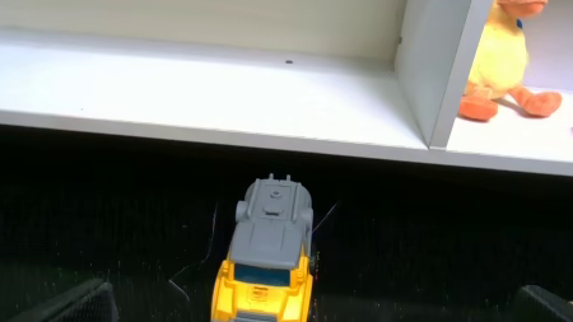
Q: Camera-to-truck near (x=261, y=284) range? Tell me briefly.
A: Estimated at 24.5 centimeters.
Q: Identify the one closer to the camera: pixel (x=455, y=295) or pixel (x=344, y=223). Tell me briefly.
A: Pixel (x=455, y=295), I think.
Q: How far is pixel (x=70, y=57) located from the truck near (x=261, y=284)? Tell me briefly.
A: Estimated: 30.5 centimeters.
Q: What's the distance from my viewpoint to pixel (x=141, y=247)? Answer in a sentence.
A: The camera is 31.6 centimeters from pixel (x=141, y=247).
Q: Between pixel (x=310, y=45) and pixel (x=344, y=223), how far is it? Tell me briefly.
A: 21.5 centimeters or so.
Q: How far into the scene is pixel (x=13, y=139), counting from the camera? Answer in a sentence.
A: It's roughly 44.3 centimeters from the lens.
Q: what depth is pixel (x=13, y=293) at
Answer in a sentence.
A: The camera is 27.0 centimeters from pixel (x=13, y=293).
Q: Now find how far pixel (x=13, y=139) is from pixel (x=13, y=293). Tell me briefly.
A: ~23.4 centimeters
